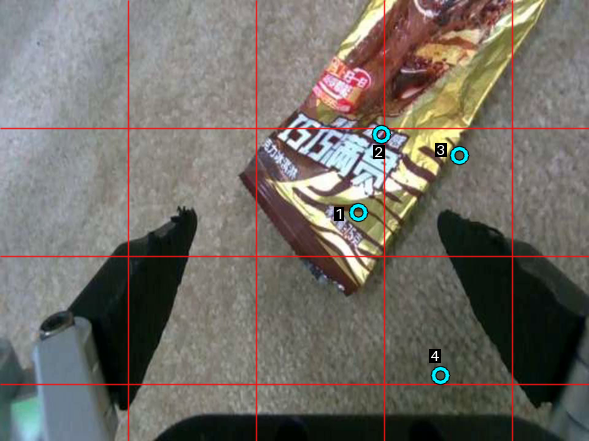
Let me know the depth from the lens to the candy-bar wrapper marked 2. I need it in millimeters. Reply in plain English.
133 millimetres from the camera.

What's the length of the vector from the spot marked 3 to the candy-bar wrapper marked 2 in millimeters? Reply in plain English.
About 35 millimetres, straight-line.

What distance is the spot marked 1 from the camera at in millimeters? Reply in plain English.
The camera is 125 millimetres from the spot marked 1.

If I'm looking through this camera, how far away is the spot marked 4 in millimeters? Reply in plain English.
116 millimetres.

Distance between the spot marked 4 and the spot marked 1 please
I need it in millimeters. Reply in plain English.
Best guess: 57 millimetres.

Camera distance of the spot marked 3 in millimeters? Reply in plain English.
Approximately 131 millimetres.

